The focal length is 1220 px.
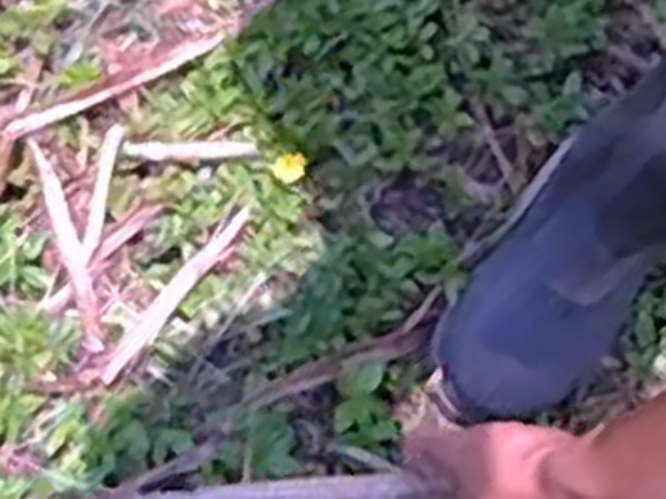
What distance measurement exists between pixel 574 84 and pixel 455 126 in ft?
0.303

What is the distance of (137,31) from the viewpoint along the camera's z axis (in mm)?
903

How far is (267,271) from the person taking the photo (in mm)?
815

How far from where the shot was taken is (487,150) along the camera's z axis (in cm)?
89.0

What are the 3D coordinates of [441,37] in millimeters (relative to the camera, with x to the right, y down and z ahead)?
(76, -151, 892)

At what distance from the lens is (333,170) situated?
0.862m

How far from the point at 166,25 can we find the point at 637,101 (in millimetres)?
341

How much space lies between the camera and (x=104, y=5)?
89.5cm

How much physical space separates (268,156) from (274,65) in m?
0.072

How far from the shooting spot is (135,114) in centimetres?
84.8

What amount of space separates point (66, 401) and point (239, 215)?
6.80 inches

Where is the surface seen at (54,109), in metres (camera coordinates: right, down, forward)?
(-0.189, -0.096, 0.816)

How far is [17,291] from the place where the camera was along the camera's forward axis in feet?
2.431

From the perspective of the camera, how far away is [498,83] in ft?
2.938

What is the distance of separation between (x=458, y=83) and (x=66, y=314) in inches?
13.05

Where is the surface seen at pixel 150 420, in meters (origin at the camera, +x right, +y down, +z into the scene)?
(-0.110, 0.104, 0.733)

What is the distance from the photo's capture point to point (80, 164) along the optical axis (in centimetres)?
83.8
